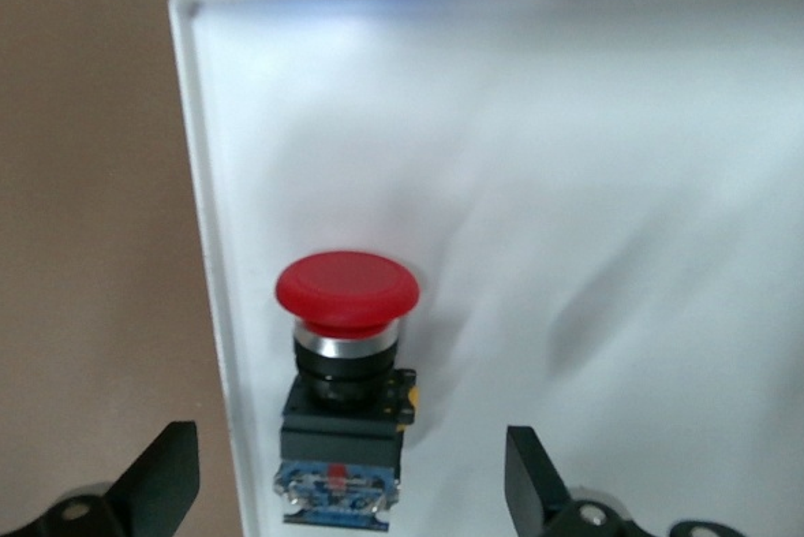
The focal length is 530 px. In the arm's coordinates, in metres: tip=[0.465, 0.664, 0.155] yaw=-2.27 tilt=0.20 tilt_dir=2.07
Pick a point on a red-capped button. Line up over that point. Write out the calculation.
Red-capped button: pixel (347, 293)
Spot straight below the gripper: (365, 392)
Gap right in the picture ≈ -0.005 m
Gap up in the picture ≈ 0.039 m
Picture right, in the arm's axes = (cos(yaw), sin(yaw)) = (cos(-2.27), sin(-2.27)) = (-0.644, -0.765)
Picture up, in the arm's axes = (-sin(yaw), cos(yaw)) = (0.765, -0.644)
Move = gap right * picture right + gap up * picture up = -0.005 * (-0.644, -0.765) + 0.039 * (0.765, -0.644) = (0.033, -0.021) m
Goal = tip + move = (0.465, 0.664) + (0.033, -0.021) = (0.498, 0.643) m
Length of the move = sqrt(0.033^2 + (-0.021)^2) = 0.039 m
Already lined up (within 0.02 m)? 0.039 >= 0.02, so no
